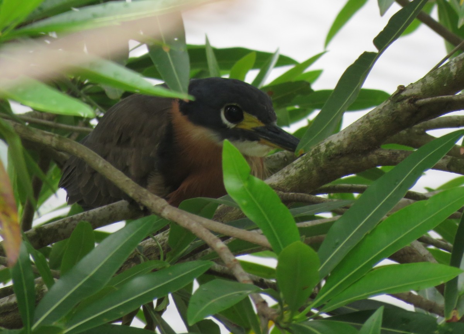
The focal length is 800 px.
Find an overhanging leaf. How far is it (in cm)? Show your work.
Position in the image: (91, 271)
Edge pixels: (33, 326), (151, 218)
Apparent size = √((151 − 33)² + (326 − 218)²) = 160 px
True size ≈ 14.6 cm
Distance from the camera = focal length × true size ÷ apparent size = 800 × 14.6 ÷ 160 = 73.0 cm
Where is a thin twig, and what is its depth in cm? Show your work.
Position in the image: (156, 206)
Edge pixels: (11, 122), (274, 311)
Apparent size = √((274 − 11)² + (311 − 122)²) = 324 px
True size ≈ 29.8 cm
Distance from the camera = focal length × true size ÷ apparent size = 800 × 29.8 ÷ 324 = 73.6 cm
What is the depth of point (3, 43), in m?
0.69
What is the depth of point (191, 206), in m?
0.83
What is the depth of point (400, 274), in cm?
69.3
